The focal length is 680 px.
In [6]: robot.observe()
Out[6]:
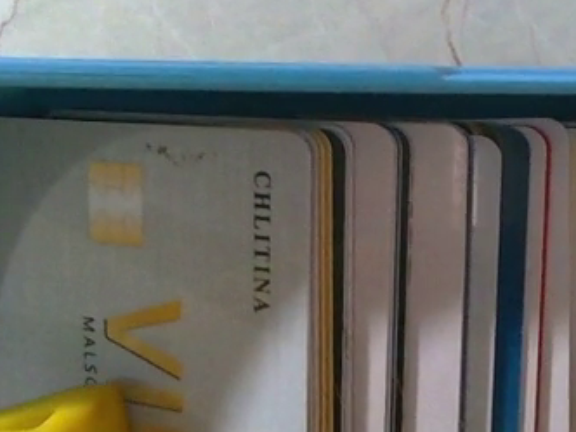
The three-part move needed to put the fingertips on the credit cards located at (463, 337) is 14 mm to the right, 12 mm up and 3 mm forward.
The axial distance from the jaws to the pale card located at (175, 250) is 6 mm.
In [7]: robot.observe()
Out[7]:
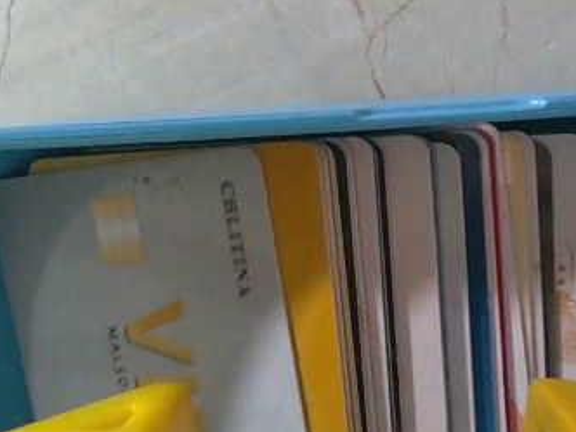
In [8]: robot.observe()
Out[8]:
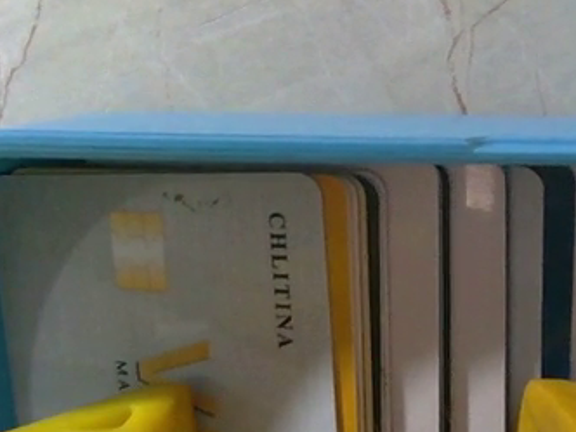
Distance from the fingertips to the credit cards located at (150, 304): 33 mm.
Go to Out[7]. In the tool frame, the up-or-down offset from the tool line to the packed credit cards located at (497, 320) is 3 mm up.
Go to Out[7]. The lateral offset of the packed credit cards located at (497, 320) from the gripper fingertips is 22 mm to the right.
